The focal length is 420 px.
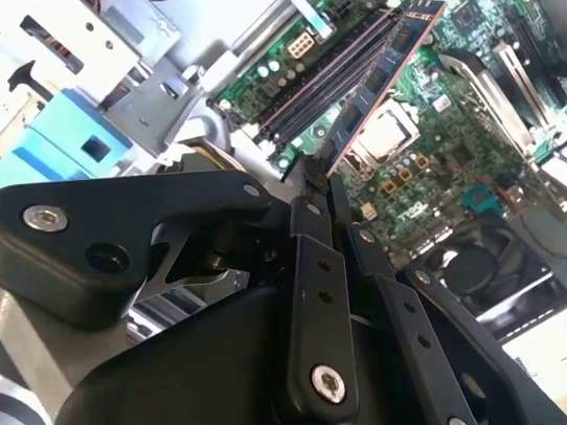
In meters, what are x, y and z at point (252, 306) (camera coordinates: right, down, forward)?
(-0.006, 0.018, 0.082)

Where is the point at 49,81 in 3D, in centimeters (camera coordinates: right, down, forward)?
(-10.9, -6.1, 19.5)

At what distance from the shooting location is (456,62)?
0.28 m

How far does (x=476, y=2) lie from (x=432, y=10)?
0.22m

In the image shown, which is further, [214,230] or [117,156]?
[117,156]

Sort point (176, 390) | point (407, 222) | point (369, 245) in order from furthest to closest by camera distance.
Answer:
point (407, 222), point (369, 245), point (176, 390)

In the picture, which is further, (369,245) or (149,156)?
(149,156)

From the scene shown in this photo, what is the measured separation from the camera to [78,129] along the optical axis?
0.20 metres

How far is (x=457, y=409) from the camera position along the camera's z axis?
68 millimetres

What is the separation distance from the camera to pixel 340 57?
31.9 centimetres

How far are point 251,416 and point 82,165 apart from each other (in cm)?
17.9

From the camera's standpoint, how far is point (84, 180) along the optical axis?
8.4 centimetres

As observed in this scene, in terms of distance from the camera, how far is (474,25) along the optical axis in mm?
319

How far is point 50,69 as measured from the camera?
0.19 m

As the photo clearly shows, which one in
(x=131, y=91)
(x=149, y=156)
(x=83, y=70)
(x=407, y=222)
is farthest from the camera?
(x=407, y=222)

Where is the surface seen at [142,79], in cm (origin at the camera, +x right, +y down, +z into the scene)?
(-9.2, -8.7, 27.2)

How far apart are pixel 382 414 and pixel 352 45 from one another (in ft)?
0.96

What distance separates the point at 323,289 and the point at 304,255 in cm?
1.0

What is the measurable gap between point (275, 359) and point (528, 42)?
361 millimetres

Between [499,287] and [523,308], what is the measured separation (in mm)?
20

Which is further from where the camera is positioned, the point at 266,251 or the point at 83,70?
the point at 83,70

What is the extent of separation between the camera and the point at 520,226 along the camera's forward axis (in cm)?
34.2

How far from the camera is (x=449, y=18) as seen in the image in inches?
12.44
